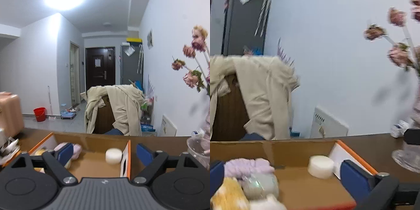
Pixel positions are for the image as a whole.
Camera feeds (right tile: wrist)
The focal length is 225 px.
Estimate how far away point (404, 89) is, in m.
0.93
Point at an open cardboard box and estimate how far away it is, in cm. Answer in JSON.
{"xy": [347, 153], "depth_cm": 50.8}
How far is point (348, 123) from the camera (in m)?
1.33
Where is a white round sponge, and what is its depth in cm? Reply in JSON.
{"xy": [321, 166], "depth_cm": 49.9}
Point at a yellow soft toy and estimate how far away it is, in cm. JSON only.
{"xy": [229, 196], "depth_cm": 31.5}
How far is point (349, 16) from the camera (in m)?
1.30
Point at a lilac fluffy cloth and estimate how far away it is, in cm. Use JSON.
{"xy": [248, 167], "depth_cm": 44.3}
